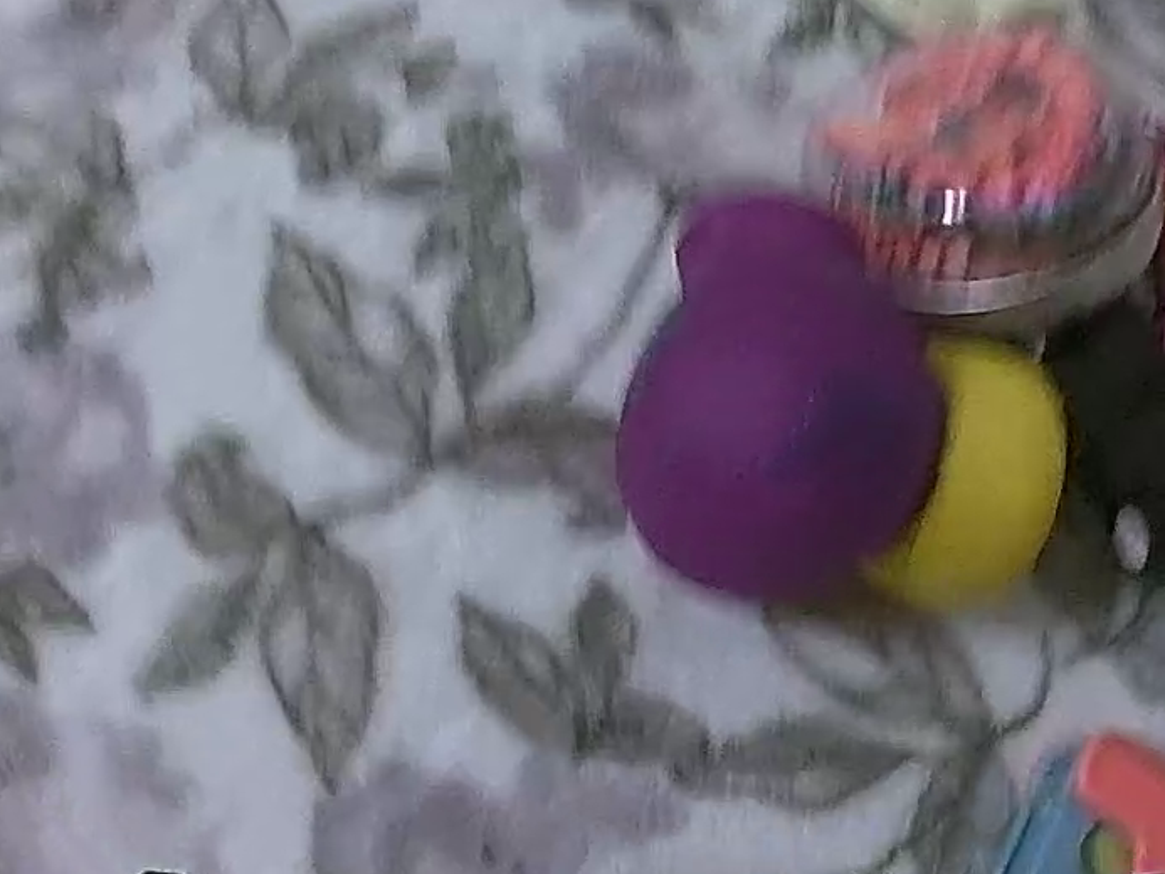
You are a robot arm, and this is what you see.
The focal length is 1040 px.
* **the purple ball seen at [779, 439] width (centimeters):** 4.8
